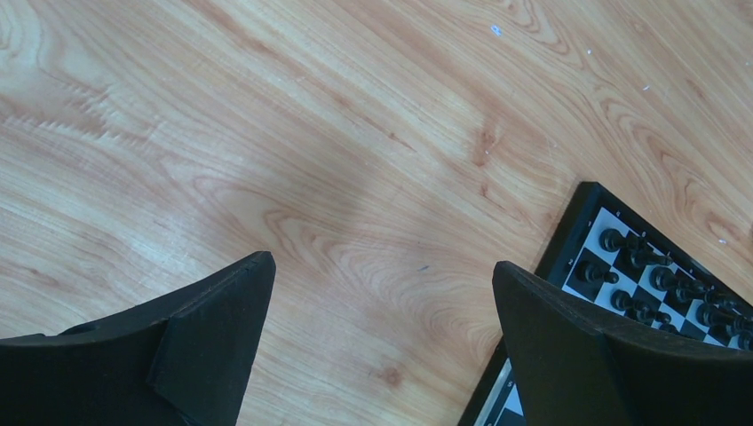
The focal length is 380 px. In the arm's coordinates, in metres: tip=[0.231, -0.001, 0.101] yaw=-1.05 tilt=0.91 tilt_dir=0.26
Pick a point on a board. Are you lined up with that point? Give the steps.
Board: pixel (597, 213)
Where the gripper would land if it went straight down: (336, 245)
Gap right in the picture ~ 0.189 m
Gap up in the picture ~ 0.023 m
Picture right, in the arm's axes = (cos(yaw), sin(yaw)) = (cos(-1.05), sin(-1.05)) = (0.498, -0.867)
Picture up, in the arm's axes = (-sin(yaw), cos(yaw)) = (0.867, 0.498)
Move = gap right * picture right + gap up * picture up = 0.189 * (0.498, -0.867) + 0.023 * (0.867, 0.498) = (0.114, -0.152) m
Goal = tip + move = (0.231, -0.001) + (0.114, -0.152) = (0.345, -0.153) m
Distance to move = sqrt(0.114**2 + (-0.152)**2) = 0.190 m
Lined up (within 0.02 m)? 0.190 >= 0.02, so no
